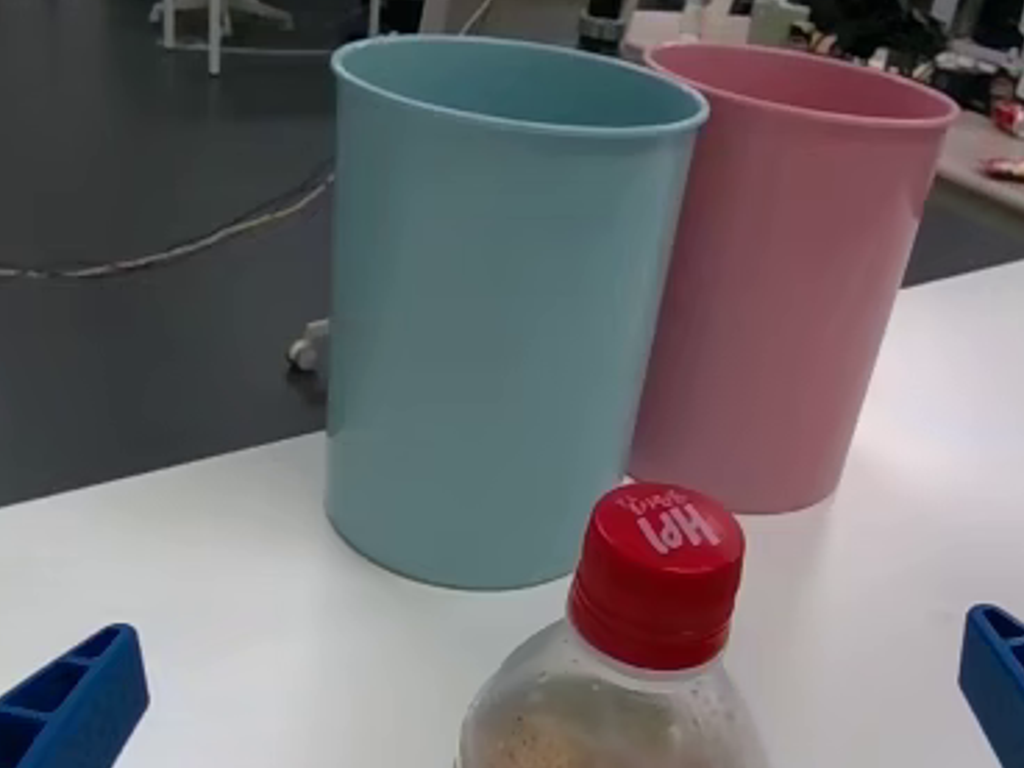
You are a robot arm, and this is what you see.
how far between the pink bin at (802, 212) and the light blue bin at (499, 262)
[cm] about 16.5 centimeters
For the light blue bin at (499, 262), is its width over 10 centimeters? yes
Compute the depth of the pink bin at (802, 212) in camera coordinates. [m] about 0.517 meters
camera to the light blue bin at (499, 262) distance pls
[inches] about 17.0 inches
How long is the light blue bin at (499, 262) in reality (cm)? about 26.8 centimeters
